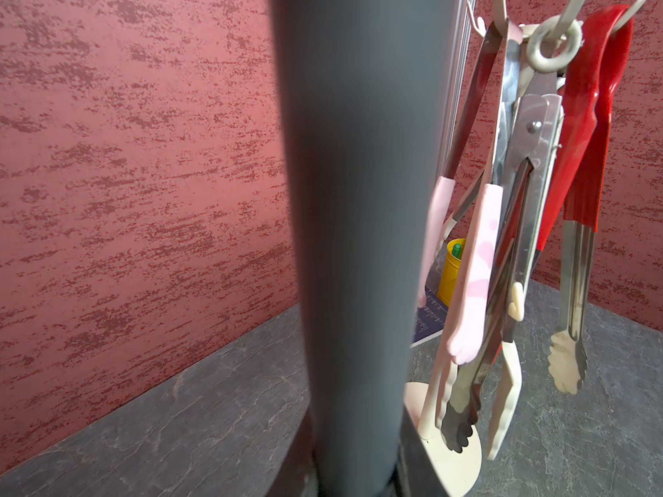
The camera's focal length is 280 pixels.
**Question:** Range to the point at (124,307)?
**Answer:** That's 39.2 cm.

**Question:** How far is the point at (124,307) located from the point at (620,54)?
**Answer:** Approximately 52.2 cm.

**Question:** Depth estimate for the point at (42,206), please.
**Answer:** Approximately 30.7 cm.

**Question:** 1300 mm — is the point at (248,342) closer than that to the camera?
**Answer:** Yes

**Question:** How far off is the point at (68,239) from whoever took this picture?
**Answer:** Roughly 32.9 cm from the viewpoint.

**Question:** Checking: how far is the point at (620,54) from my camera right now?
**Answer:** It's roughly 13.4 cm from the lens.

